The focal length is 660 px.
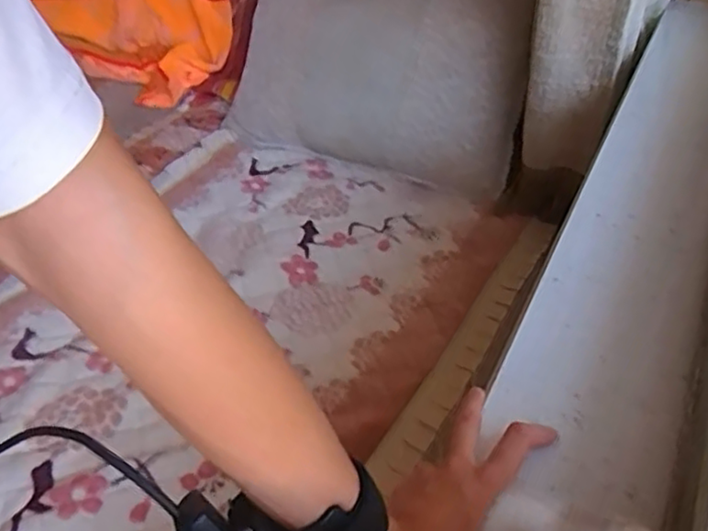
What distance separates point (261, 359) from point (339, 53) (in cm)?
105.7

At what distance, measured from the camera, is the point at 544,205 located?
3.597 feet

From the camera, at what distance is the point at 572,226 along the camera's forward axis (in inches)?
24.40

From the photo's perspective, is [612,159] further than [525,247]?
No

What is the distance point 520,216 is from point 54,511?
80.2 centimetres

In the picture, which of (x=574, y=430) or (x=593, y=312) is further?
(x=593, y=312)

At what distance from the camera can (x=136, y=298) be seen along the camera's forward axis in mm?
211

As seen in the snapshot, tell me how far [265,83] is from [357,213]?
0.350m

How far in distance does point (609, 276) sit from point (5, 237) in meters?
0.482

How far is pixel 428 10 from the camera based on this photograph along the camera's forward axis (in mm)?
1110

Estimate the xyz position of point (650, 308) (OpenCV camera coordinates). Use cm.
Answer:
(23.6, 3.4, 53.5)

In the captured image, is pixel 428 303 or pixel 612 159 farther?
pixel 428 303

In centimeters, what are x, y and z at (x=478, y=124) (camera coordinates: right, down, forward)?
(21.1, -24.0, 111.8)

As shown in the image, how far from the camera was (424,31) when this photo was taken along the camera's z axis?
3.654 ft

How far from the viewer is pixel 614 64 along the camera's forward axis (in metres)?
0.880

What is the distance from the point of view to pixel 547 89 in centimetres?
95.2

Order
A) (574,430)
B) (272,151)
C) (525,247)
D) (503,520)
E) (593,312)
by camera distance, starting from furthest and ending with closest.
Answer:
(272,151) → (525,247) → (593,312) → (574,430) → (503,520)

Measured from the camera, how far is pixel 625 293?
549 mm

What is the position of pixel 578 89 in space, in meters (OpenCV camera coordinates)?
(0.313, -0.246, 0.920)

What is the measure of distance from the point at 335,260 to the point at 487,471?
2.225 feet

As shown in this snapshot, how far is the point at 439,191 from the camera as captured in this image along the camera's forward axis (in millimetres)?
1182

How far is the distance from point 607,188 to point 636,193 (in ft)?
0.090

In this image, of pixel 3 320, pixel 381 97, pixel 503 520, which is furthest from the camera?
pixel 381 97
